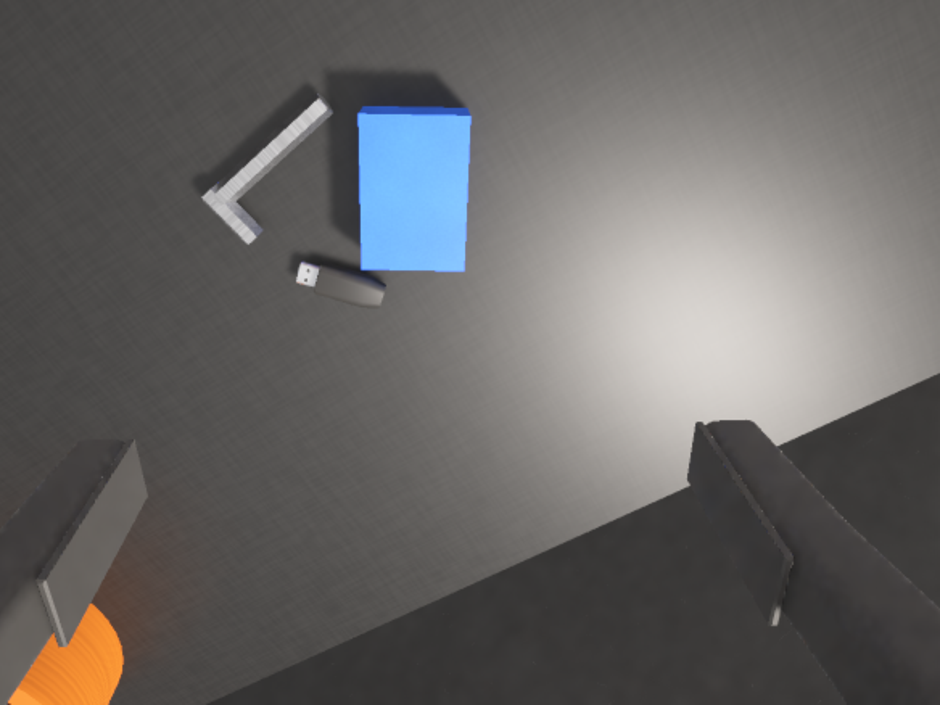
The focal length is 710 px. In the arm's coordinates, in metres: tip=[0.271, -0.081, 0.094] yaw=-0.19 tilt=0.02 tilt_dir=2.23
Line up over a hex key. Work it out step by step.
Hex key: at (261, 164)
Where the gripper would land: (422, 242)
Gap right in the picture ≈ -0.051 m
Gap up in the picture ≈ 0.024 m
Picture right, in the arm's axes = (cos(yaw), sin(yaw)) = (cos(-0.19), sin(-0.19)) = (0.982, -0.189)
Picture up, in the arm's axes = (-sin(yaw), cos(yaw)) = (0.189, 0.982)
Move = gap right * picture right + gap up * picture up = -0.051 * (0.982, -0.189) + 0.024 * (0.189, 0.982) = (-0.046, 0.033) m
Target = tip + move = (0.271, -0.081) + (-0.046, 0.033) = (0.225, -0.048) m
Length of the move = sqrt((-0.046)^2 + 0.033^2) = 0.057 m
Lined up already (within 0.02 m)? 0.057 >= 0.02, so no
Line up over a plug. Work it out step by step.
Plug: at (342, 284)
Where the gripper would land: (422, 242)
Gap right in the picture ≈ -0.028 m
Gap up in the picture ≈ -0.018 m
Picture right, in the arm's axes = (cos(yaw), sin(yaw)) = (cos(-0.19), sin(-0.19)) = (0.982, -0.189)
Picture up, in the arm's axes = (-sin(yaw), cos(yaw)) = (0.189, 0.982)
Move = gap right * picture right + gap up * picture up = -0.028 * (0.982, -0.189) + (-0.018) * (0.189, 0.982) = (-0.031, -0.012) m
Target = tip + move = (0.271, -0.081) + (-0.031, -0.012) = (0.240, -0.093) m
Length of the move = sqrt((-0.031)^2 + (-0.012)^2) = 0.033 m
Lined up already (within 0.02 m)? 0.033 >= 0.02, so no
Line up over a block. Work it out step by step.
Block: at (414, 187)
Where the gripper would land: (422, 242)
Gap right in the picture ≈ -0.002 m
Gap up in the picture ≈ 0.018 m
Picture right, in the arm's axes = (cos(yaw), sin(yaw)) = (cos(-0.19), sin(-0.19)) = (0.982, -0.189)
Picture up, in the arm's axes = (-sin(yaw), cos(yaw)) = (0.189, 0.982)
Move = gap right * picture right + gap up * picture up = -0.002 * (0.982, -0.189) + 0.018 * (0.189, 0.982) = (0.001, 0.018) m
Target = tip + move = (0.271, -0.081) + (0.001, 0.018) = (0.272, -0.063) m
Length of the move = sqrt(0.001^2 + 0.018^2) = 0.018 m
Lined up already (within 0.02 m)? 0.018 < 0.02, so yes
